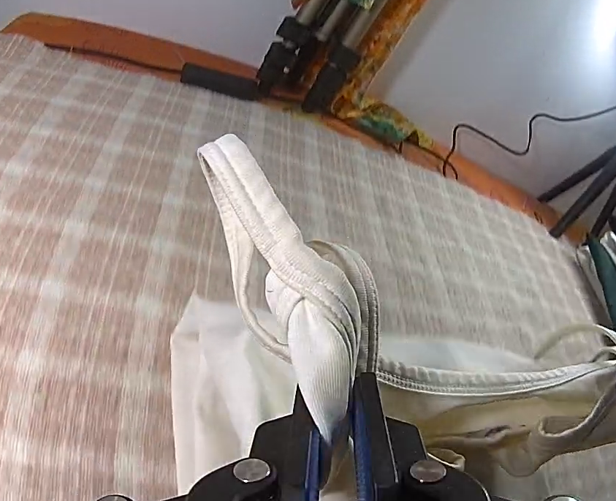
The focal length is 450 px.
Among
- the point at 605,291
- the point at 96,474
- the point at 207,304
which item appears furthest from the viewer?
the point at 605,291

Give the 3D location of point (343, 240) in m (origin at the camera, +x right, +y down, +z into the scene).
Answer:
(0.023, -0.006, 0.290)

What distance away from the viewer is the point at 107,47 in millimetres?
326

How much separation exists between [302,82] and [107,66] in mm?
171

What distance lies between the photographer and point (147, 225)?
22.7cm

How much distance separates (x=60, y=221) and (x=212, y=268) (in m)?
0.084

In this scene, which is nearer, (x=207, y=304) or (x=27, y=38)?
(x=207, y=304)

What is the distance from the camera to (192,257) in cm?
22.8

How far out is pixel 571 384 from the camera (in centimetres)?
17.9

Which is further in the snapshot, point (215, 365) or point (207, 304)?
point (207, 304)

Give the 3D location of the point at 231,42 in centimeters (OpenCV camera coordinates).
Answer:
(-7.5, -19.8, 39.3)

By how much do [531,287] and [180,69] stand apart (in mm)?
366

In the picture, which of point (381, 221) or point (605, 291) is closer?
point (381, 221)

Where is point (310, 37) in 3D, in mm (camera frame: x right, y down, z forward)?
(1, -180, 350)

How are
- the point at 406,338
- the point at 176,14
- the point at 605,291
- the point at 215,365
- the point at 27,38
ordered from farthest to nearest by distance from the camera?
the point at 605,291 → the point at 176,14 → the point at 27,38 → the point at 406,338 → the point at 215,365

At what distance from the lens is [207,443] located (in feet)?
0.525

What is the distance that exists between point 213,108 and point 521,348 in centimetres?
29.8

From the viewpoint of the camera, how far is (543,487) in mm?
223

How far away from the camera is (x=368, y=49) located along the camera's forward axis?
36.8 centimetres

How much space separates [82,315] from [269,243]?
0.349 ft

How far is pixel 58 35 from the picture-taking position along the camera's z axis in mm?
310

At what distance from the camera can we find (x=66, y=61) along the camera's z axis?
0.289 m

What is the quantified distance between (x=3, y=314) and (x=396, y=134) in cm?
36.9
